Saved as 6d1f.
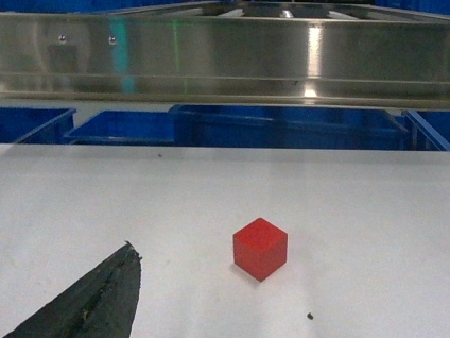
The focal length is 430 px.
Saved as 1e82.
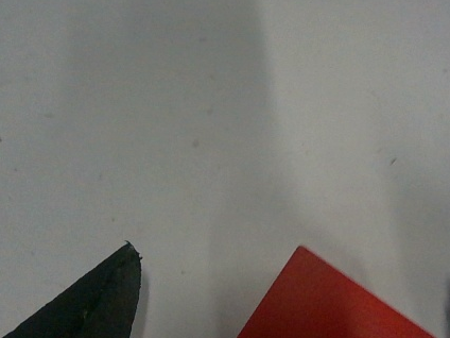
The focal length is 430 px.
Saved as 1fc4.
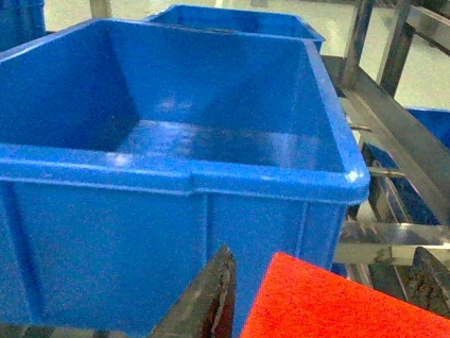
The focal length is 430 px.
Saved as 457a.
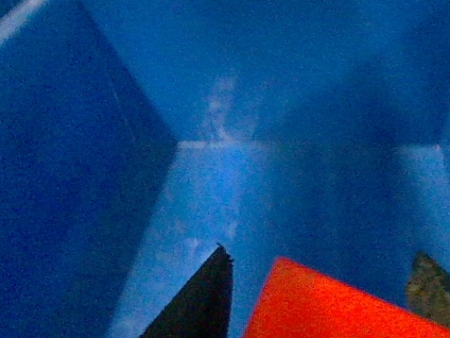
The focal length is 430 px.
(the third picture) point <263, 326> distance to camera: 2.7 inches
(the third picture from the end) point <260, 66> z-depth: 5.6 inches
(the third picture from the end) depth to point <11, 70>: 5.8 inches
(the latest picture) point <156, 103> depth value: 16.5 inches
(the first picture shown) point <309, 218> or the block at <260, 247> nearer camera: the block at <260, 247>
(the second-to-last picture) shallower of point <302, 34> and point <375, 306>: point <375, 306>
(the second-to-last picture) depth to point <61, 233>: 12.5 inches
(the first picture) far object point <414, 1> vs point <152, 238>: point <414, 1>
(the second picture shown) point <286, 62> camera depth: 5.6 inches
